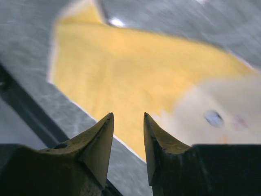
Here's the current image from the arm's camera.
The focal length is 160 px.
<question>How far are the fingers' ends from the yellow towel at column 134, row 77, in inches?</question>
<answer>It's 5.2 in.</answer>
